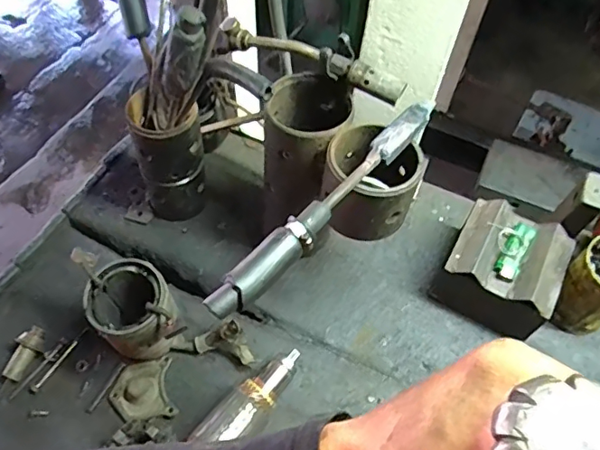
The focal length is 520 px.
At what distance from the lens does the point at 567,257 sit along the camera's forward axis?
0.609 meters

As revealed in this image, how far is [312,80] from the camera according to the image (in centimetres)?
53.9

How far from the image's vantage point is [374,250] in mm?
691

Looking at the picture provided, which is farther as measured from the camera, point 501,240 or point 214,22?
point 501,240

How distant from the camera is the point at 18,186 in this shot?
6.115 feet

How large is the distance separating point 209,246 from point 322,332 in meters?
0.196

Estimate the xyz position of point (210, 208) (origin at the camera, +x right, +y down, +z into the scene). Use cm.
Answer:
(-12.5, -2.3, 71.4)

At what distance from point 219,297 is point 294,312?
26.8 cm

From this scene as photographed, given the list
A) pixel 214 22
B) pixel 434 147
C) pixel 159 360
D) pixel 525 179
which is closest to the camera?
pixel 214 22

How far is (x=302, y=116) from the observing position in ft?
1.883

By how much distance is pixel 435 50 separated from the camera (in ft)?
2.407

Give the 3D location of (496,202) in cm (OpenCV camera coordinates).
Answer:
(23.7, -2.7, 63.7)

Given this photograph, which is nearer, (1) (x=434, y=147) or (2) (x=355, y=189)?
(2) (x=355, y=189)

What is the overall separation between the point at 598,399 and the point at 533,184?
2.980ft

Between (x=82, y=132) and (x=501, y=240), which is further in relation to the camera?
(x=82, y=132)

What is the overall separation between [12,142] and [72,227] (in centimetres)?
192.5

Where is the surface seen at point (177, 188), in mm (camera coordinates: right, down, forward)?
(-154, -46, 644)

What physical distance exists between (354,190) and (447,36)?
37.9cm

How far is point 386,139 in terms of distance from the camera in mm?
462

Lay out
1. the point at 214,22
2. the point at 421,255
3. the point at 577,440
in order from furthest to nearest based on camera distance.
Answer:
the point at 421,255 → the point at 214,22 → the point at 577,440

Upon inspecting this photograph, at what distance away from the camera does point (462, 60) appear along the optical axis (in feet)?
3.474

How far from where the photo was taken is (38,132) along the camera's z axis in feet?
7.789

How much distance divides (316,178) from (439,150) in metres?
0.852
